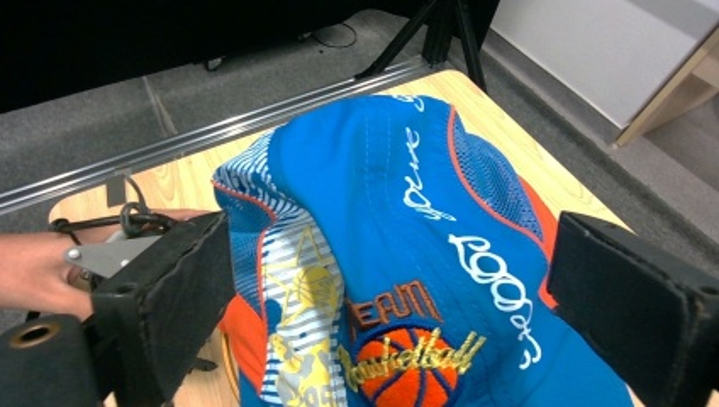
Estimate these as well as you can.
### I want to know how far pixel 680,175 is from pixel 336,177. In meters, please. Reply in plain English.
The distance is about 1.692 meters.

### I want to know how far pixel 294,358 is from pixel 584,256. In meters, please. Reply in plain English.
The distance is about 0.102 meters.

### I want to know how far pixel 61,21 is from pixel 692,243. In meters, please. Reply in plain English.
The distance is about 2.054 meters.

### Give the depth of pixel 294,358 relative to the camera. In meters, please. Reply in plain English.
The depth is 0.135 meters.

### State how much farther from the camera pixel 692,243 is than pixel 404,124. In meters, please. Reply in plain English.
Pixel 692,243 sits 1.021 meters further back.

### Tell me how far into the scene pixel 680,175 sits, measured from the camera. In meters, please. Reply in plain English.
Somewhere near 1.333 meters.

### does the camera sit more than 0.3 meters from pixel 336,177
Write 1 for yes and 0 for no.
0

